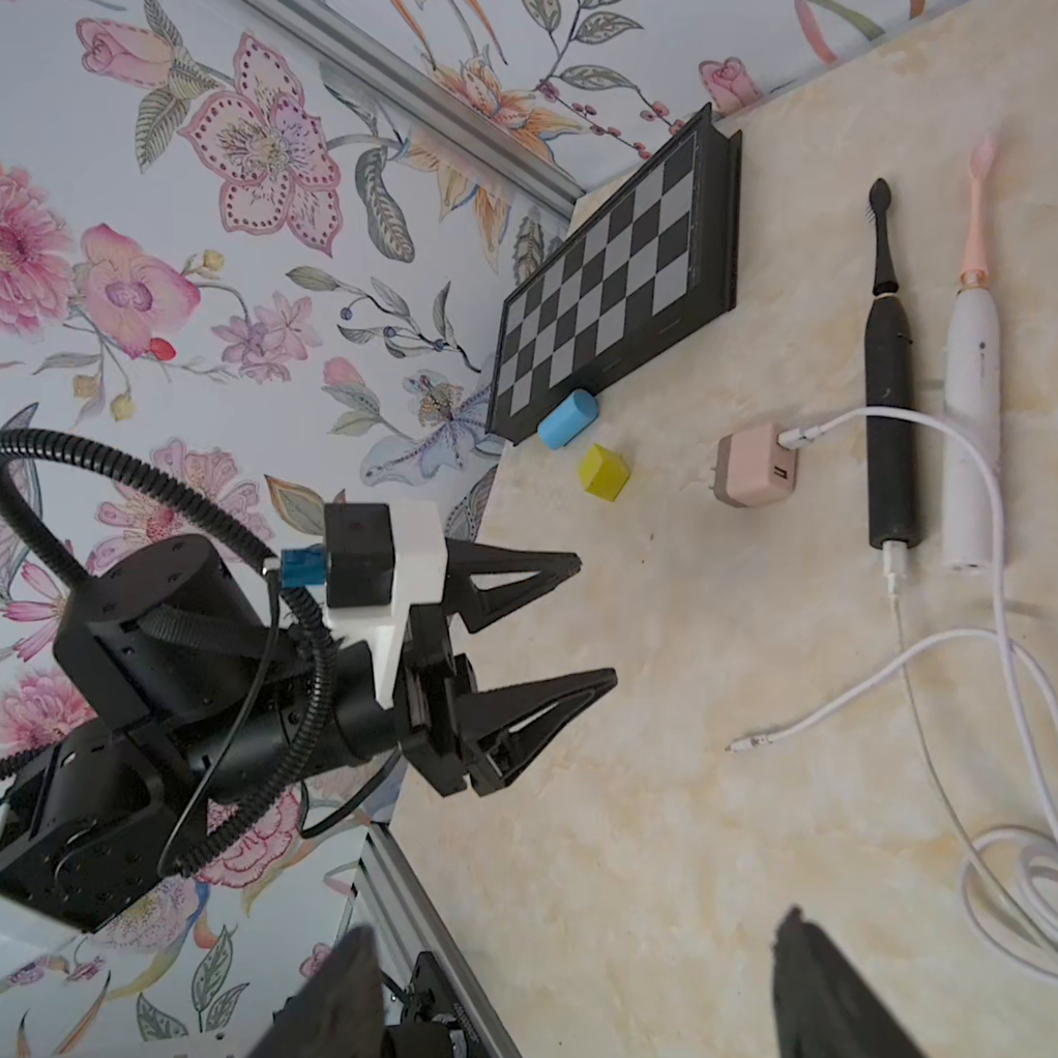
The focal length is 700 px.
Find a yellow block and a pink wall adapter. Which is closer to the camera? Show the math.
Yellow block: at (599, 470), depth ≈ 56.3 cm
Pink wall adapter: at (752, 462), depth ≈ 43.4 cm
Comparison: 43.4 < 56.3
Closer: pink wall adapter
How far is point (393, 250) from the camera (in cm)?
75.9
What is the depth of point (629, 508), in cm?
56.4
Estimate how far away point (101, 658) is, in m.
0.270
